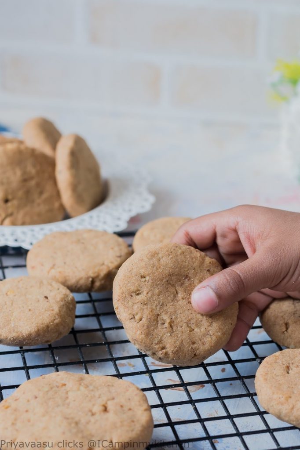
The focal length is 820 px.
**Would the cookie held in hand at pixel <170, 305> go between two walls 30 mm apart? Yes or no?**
No.

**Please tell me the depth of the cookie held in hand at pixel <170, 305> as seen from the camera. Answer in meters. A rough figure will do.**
~0.42 m.

